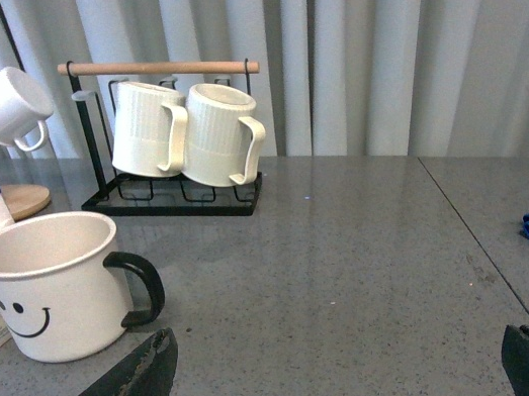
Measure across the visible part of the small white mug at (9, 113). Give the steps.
Physical span ≈ 9.7 cm
Opposite edges: (3, 145), (18, 69)
Span in the image = √((18 - 3)² + (145 - 69)²) = 77 px
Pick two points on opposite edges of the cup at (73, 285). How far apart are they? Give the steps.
Physical span ≈ 11.9 cm
Opposite edges: (33, 218), (108, 344)
Span in the image = √((108 - 33)² + (344 - 218)²) = 147 px
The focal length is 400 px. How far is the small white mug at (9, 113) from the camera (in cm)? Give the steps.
Distance = focal length × physical span / span in the image = 400 × 9.7 / 77 = 50.4 cm
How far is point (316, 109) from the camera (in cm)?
71.6
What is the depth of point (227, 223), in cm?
51.3
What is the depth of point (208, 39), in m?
0.666
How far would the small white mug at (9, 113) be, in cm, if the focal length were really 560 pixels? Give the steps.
Distance = focal length × physical span / span in the image = 560 × 9.7 / 77 = 70.5 cm
